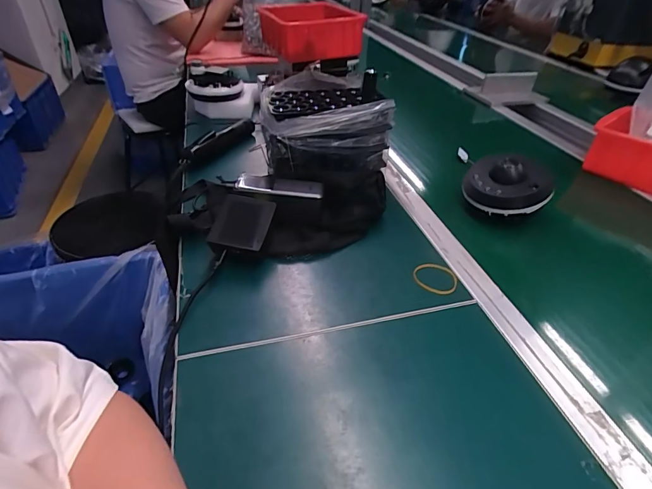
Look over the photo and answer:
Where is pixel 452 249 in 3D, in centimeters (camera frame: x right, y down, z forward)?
(18.0, 0.7, 54.4)

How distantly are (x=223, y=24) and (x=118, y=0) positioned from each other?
364 millimetres

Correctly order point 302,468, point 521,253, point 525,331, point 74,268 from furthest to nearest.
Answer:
point 521,253 → point 74,268 → point 525,331 → point 302,468

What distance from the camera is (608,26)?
1401 millimetres

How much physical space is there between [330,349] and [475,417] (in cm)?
15.5

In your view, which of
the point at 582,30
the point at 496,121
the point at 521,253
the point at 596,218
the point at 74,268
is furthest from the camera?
the point at 582,30

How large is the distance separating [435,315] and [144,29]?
4.560ft

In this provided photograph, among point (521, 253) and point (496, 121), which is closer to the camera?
point (521, 253)

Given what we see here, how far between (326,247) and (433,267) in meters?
0.147

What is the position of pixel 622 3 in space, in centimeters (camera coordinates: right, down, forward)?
(104.5, -84.9, 133.8)

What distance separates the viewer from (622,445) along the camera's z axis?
338 millimetres

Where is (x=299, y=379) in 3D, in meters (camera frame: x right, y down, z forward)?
(-0.026, 0.134, 0.377)

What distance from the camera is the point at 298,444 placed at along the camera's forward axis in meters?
0.330

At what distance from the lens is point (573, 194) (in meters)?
0.818

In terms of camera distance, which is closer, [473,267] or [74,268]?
[473,267]

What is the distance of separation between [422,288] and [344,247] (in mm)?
125

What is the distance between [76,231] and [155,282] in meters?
0.453

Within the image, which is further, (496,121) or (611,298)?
(496,121)

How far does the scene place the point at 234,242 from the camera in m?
0.477

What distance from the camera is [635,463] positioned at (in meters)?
0.325

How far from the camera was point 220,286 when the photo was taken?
0.467 meters

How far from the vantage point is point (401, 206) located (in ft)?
1.928

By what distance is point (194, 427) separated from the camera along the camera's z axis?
338mm
